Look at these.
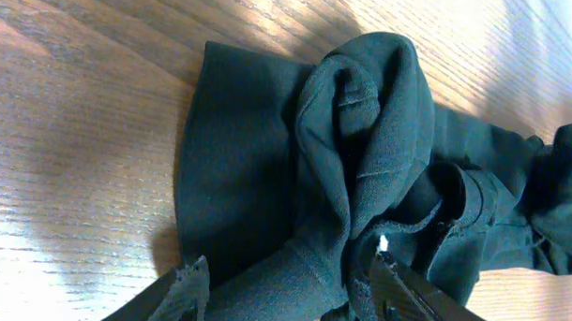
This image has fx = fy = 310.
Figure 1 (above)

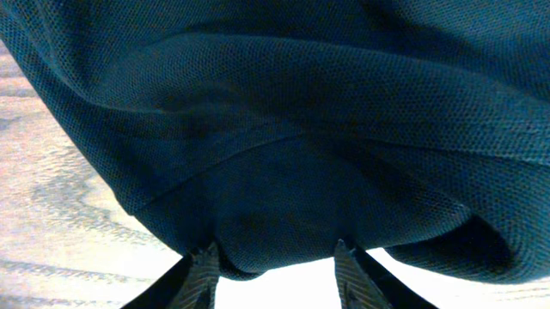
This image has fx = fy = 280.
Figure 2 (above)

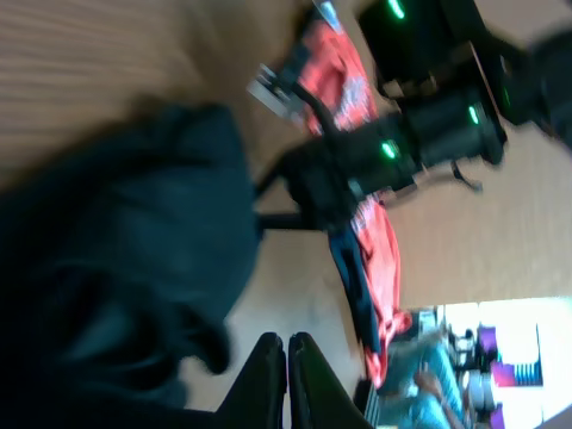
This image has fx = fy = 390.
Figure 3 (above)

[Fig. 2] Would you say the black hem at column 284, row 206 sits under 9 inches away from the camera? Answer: yes
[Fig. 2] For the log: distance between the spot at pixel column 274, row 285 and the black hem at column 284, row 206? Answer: ~1.8 inches
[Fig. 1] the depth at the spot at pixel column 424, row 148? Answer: ~6.6 inches
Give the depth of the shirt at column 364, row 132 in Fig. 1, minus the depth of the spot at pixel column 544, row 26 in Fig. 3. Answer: -20.6 inches
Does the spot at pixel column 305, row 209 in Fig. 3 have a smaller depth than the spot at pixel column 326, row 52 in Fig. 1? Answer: no
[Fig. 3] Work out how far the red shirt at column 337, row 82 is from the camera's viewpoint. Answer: ~22.4 inches
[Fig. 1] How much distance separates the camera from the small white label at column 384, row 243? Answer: ~6.3 inches
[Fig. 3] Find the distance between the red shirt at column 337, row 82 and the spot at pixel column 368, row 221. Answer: ~9.3 inches
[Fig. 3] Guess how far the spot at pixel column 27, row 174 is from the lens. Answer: ~7.1 inches
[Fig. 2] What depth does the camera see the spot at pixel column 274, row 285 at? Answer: ~5.0 inches
